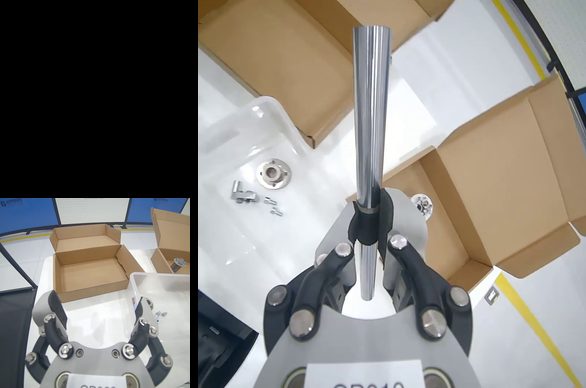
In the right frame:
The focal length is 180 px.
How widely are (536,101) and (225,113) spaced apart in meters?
0.575

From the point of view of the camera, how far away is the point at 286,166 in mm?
320

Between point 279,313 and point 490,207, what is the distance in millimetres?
421

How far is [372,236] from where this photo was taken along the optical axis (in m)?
0.124

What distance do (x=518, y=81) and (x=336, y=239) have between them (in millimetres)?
2007

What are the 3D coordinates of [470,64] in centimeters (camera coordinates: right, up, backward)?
(58.4, 95.6, -129.2)

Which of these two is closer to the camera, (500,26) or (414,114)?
(414,114)

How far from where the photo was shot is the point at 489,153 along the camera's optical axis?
0.363 m

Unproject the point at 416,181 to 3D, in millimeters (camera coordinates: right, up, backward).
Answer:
(54, 25, -416)

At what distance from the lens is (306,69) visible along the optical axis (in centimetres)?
32.7

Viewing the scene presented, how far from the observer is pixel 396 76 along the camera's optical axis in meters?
0.401

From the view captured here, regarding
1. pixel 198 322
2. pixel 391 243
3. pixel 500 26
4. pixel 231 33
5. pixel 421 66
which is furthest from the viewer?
pixel 500 26

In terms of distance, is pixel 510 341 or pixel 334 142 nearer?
pixel 334 142

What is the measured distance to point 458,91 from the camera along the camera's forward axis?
1252 mm

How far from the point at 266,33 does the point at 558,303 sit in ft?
9.622

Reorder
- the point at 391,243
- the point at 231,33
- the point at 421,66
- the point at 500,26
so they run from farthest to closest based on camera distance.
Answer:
the point at 500,26
the point at 421,66
the point at 231,33
the point at 391,243

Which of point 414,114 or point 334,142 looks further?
point 414,114

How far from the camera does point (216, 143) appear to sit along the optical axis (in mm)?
227

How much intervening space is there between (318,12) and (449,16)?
4.686 feet

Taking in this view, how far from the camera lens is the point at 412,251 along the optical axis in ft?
0.274

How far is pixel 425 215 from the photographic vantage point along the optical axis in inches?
14.09

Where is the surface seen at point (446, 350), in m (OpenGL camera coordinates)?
(0.017, -0.048, -0.053)

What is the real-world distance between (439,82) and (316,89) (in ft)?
3.671
